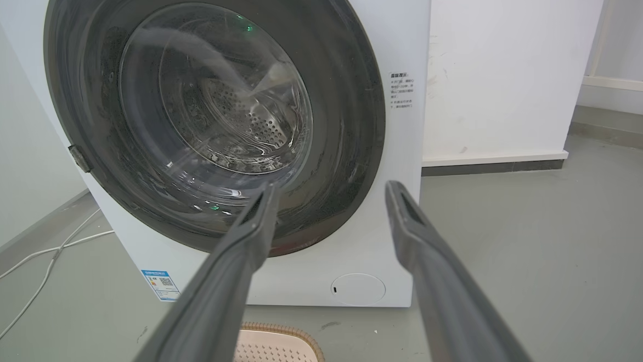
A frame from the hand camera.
The distance of the surface at (397,110) from the surface at (181,137) is about 0.37 meters.
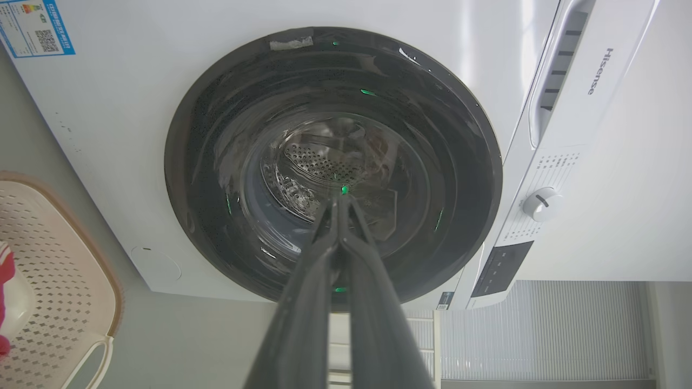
The distance of the surface at (75,139) from the surface at (331,103) is about 0.44 meters.
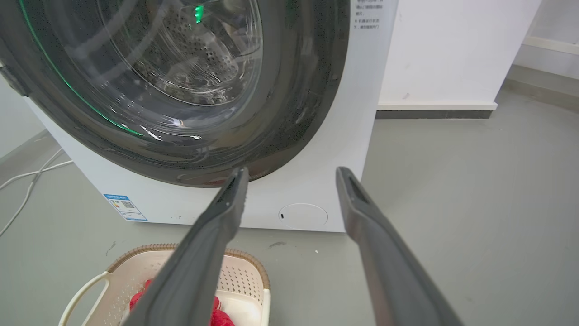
The distance of the surface at (466,188) from the surface at (215,149) is about 0.69 meters.
